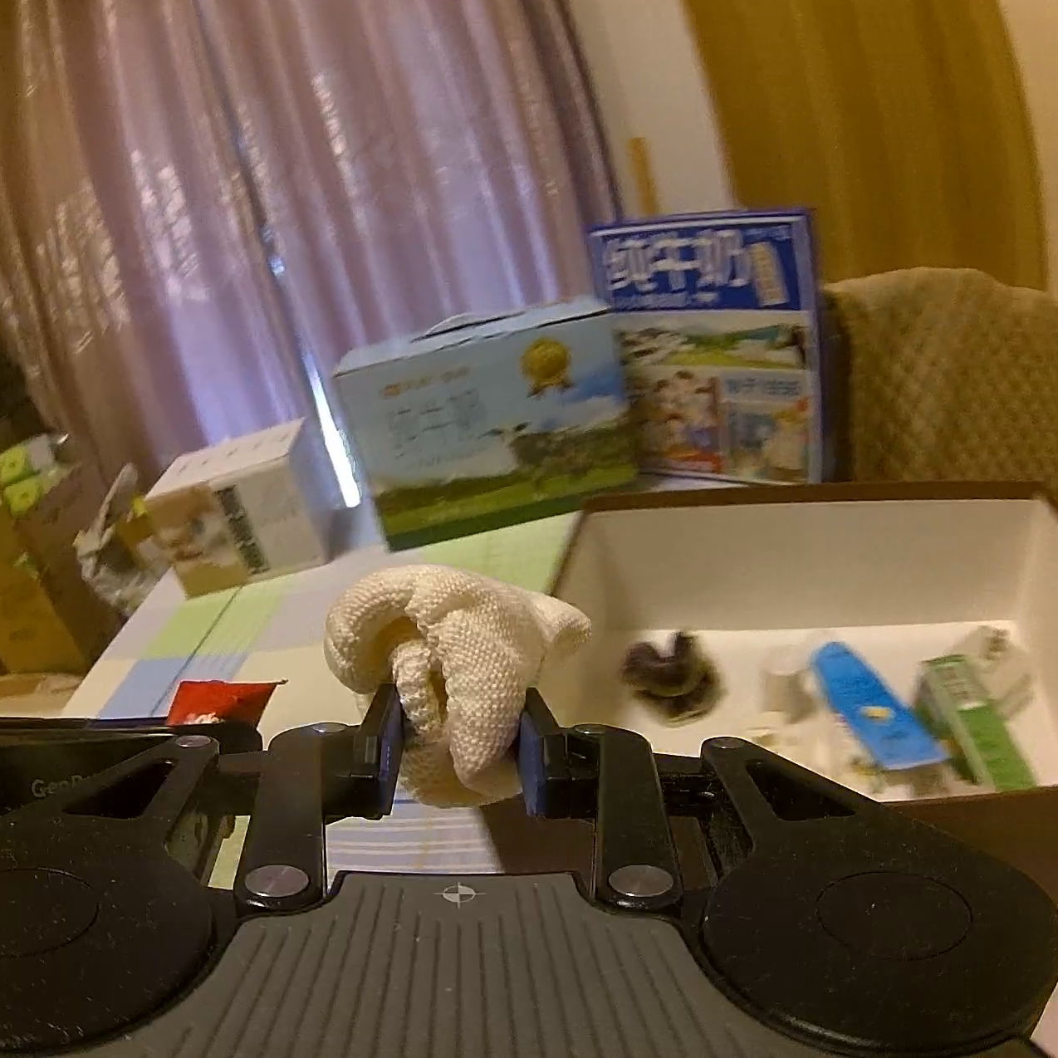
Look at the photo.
the box @ column 502, row 418 physical width (cm):
27.6
farther target (the knitted cloth @ column 461, row 644, the box @ column 502, row 418):
box
